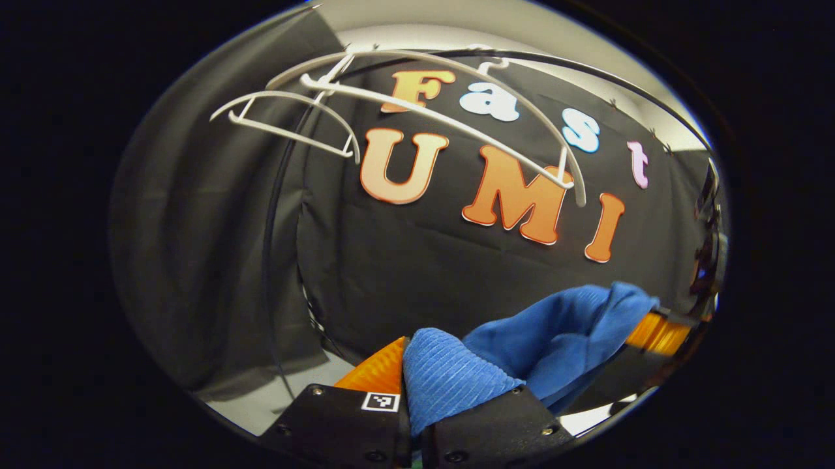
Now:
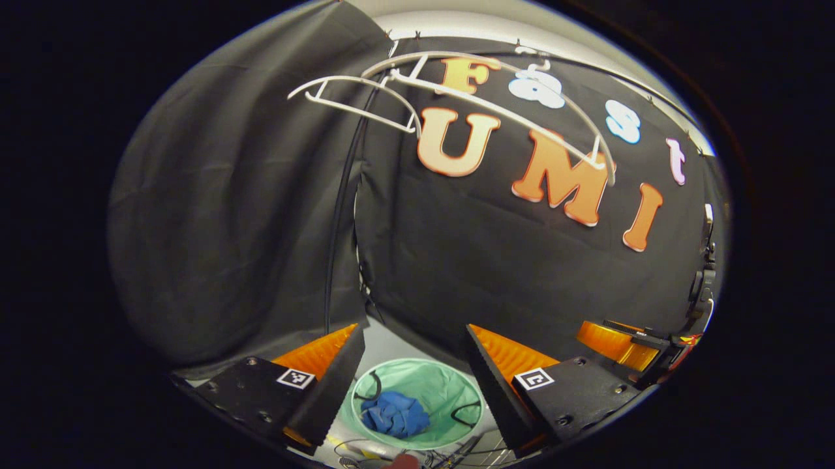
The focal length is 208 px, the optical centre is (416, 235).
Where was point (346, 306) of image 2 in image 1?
[299, 343]
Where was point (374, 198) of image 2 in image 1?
[317, 231]
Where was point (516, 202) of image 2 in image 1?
[468, 228]
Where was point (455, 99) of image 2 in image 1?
[400, 115]
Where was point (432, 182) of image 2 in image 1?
[376, 211]
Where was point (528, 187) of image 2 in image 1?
[480, 211]
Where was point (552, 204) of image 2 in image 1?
[506, 227]
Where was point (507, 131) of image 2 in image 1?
[455, 150]
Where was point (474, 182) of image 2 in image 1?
[421, 210]
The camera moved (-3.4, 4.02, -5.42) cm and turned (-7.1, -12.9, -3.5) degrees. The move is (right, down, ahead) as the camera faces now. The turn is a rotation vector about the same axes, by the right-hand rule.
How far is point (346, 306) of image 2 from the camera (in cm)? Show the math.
Same point in image 1: (299, 343)
Lens distortion: too large to triangulate
Estimated depth ≈ 107.3 cm
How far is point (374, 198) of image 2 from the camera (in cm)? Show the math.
Same point in image 1: (317, 231)
Lens distortion: small
With the camera's turn undone = (317, 231) rotated by (7.1, 12.9, 3.5) degrees = (370, 202)
Shift in x = 370 - 374 = -4 px, too small to triangulate
Estimated depth ≈ 95.5 cm
